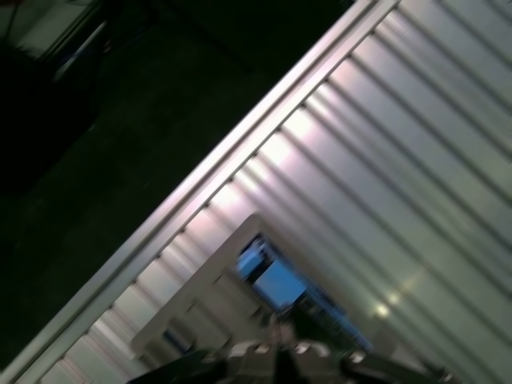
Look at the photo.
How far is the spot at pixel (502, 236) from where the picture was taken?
35.2 cm
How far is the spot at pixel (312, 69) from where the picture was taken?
36.6 cm
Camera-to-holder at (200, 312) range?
33.8 cm
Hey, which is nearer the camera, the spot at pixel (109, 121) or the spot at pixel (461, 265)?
the spot at pixel (461, 265)
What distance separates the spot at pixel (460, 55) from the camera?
36.0 cm
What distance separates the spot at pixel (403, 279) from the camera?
35.3 cm
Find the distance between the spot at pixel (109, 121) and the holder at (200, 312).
106.6 cm
